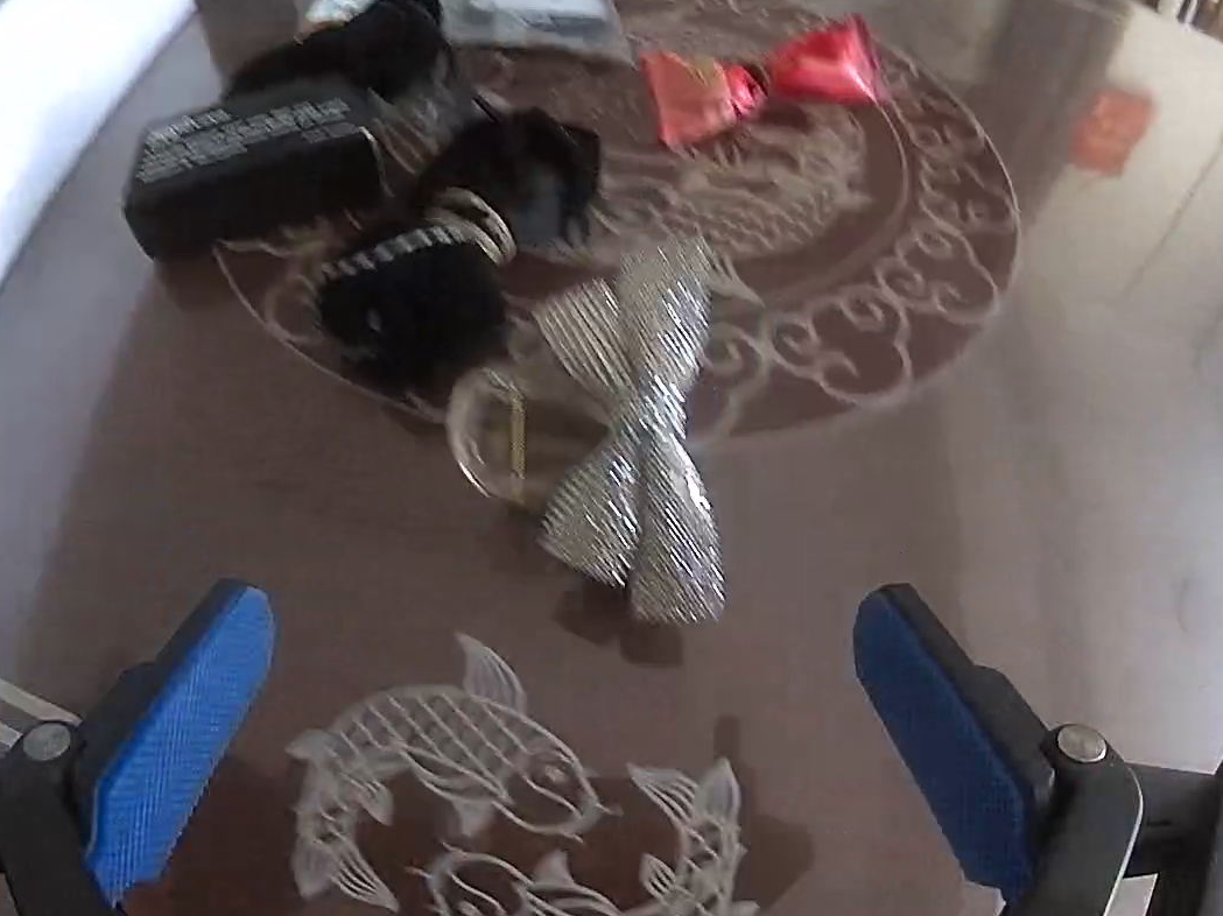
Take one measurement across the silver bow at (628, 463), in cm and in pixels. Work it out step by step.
Actual size ≈ 8.3 cm
Opposite edges: (621, 265), (634, 614)
Size in the image = √((634 − 621)² + (614 − 265)²) = 349 px
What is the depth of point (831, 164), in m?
0.284
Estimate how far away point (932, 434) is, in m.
0.208
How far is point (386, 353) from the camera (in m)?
0.204
